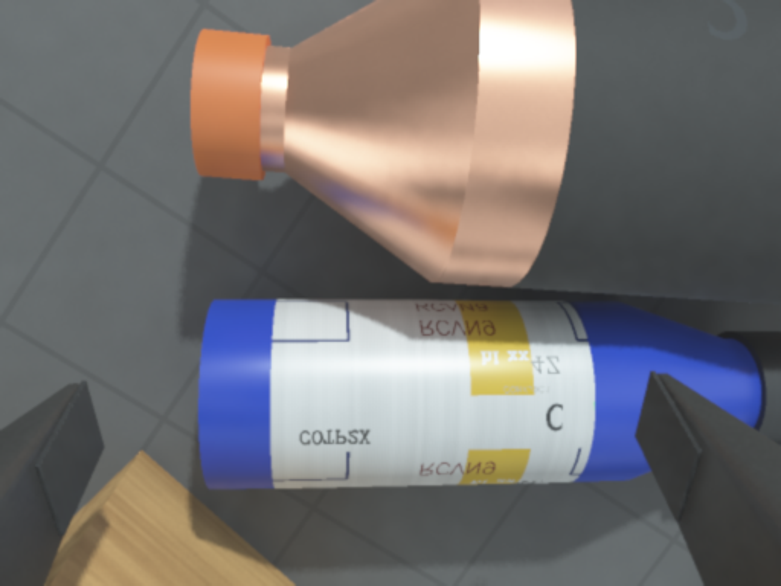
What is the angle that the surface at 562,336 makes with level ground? 49°
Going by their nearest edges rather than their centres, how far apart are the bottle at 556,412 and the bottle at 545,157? 0.5 centimeters
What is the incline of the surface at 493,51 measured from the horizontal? 18°
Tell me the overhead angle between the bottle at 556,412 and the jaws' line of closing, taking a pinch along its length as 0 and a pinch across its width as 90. 2°
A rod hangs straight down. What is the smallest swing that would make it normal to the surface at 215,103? 4°
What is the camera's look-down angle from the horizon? 80°
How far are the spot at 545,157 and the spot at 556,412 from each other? 6.0 centimeters
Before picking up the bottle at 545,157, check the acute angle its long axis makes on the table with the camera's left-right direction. 4°
